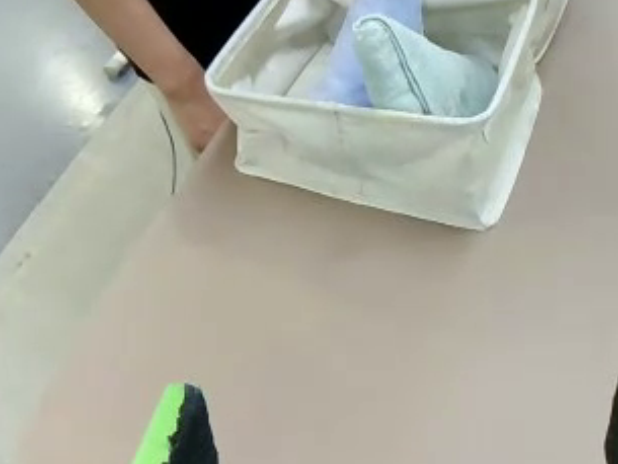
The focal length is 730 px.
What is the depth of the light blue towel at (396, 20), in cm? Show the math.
Real span ≈ 7.5 cm
Edge pixels: (355, 3), (423, 31)
Span in the image = √((423 - 355)² + (31 - 3)²) = 74 px
Distance from the camera = focal length × real span / span in the image = 730 × 7.5 / 74 = 74.0 cm
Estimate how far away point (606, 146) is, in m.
0.733
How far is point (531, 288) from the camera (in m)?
0.641
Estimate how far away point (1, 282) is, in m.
1.806
